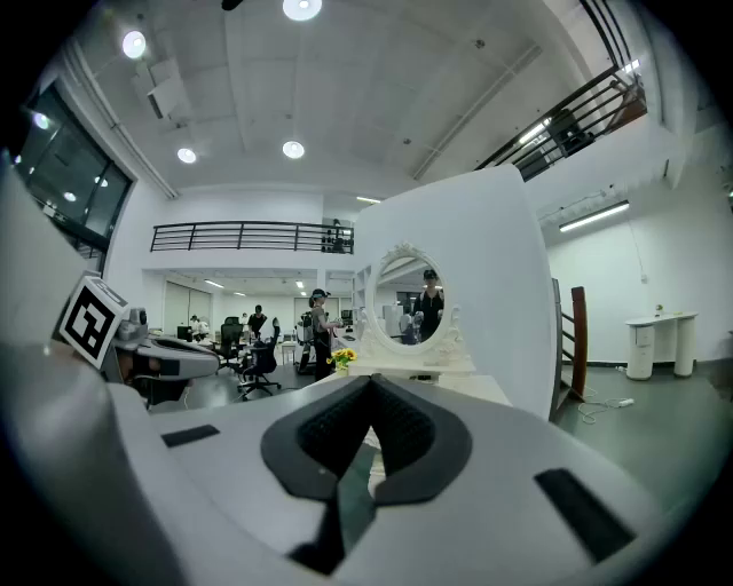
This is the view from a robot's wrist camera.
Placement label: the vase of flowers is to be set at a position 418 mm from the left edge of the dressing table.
Compute the depth of point <411, 254> in camera coordinates. Report lengths in feet. A rough figure will do.
roughly 4 ft
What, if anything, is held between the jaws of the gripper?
The gripper is not holding anything.
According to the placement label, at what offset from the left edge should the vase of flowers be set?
418 mm
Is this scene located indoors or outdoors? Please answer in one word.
Indoors
I'd like the distance from the camera to the table @ <418, 364>. Report lengths in feet. A rough figure will do.
roughly 3 ft
I'm checking: point <288, 231> further than 25 ft from the camera? Answer yes or no.
no
Find the distance between point <354, 167> and the camera. Report lengths in feet. A rough figure will do.
roughly 15 ft
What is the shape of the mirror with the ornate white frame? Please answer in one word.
Oval
